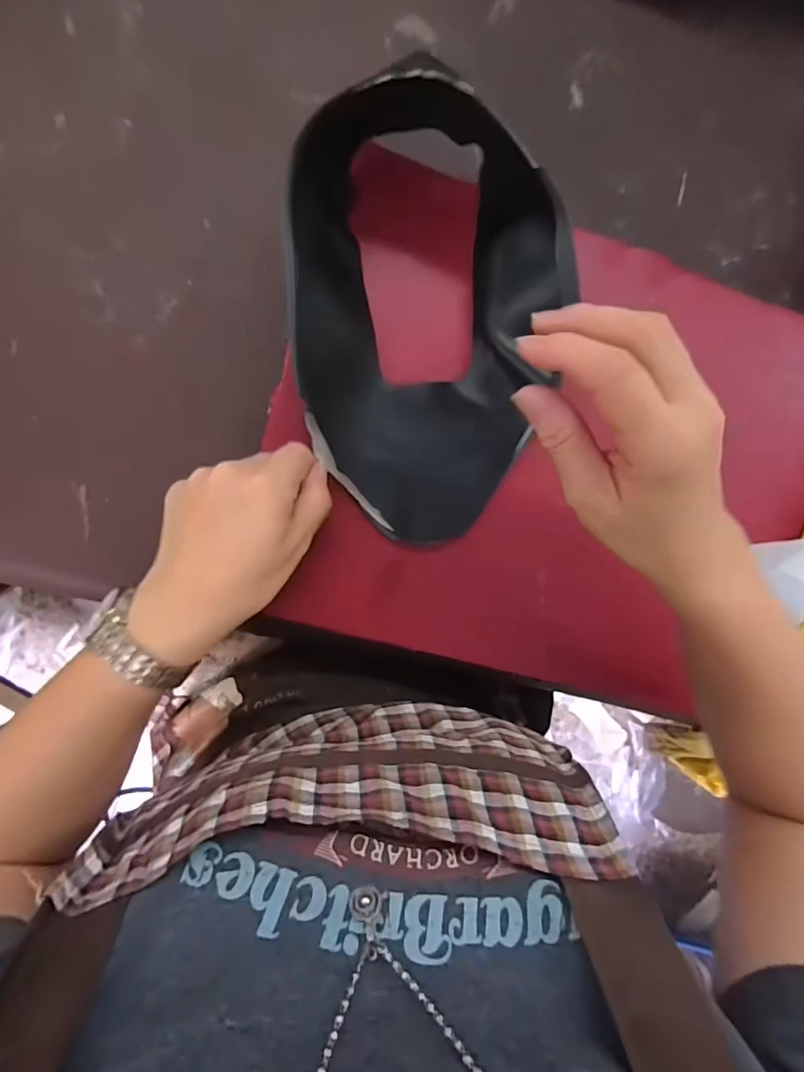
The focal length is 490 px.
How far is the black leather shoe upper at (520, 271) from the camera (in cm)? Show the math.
Endpoints: (428, 55), (444, 543)
Physical size ≈ 28.7 cm
Size in pixels = √((444 − 428)² + (543 − 55)²) = 488 px
Distance = focal length × physical size / size in pixels = 490 × 28.7 / 488 = 28.8 cm
